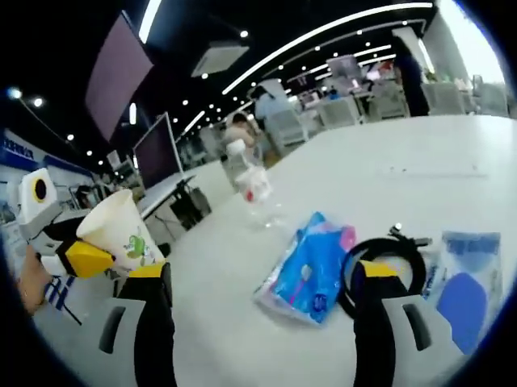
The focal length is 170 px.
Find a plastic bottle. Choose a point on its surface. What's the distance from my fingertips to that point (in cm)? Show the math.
Where the fingertips would meet: pixel (276, 259), depth ≈ 12.8 cm
Plastic bottle: pixel (248, 175), depth ≈ 29.7 cm
Forward = object depth - fingertip depth = 29.7 - 12.8 = 16.9 cm
Right of the fingertips ≈ -3.5 cm
Down from the fingertips ≈ -8.1 cm
Straight-line distance = √(forward² + right² + down²) = √(16.9² + (-3.5)² + (-8.1)²) = 19.1 cm
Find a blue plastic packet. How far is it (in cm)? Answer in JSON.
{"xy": [300, 289], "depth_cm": 15.3}
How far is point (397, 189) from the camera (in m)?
0.242
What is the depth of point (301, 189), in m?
0.418
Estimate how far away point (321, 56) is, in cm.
407.3
